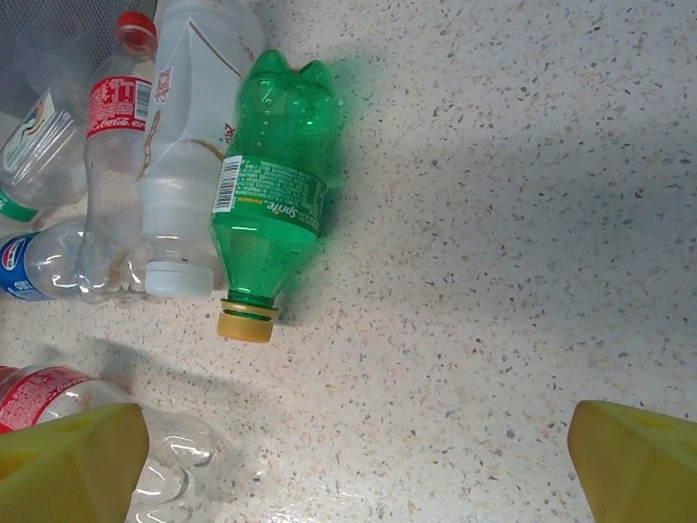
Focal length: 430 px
In a left-right flipped copy of this image, is the gold cap at (237, 327) to the right or left of the gripper?
Options: right | left
=> right
Which of the gold cap at (237, 327) or the bottle at (279, 163) survives longer if the picture is cropped downward from its top?
Options: the gold cap | the bottle
=> the gold cap
Would someone who claims the gold cap at (237, 327) lies left of the image centre be mistaken?
Options: yes | no
=> no
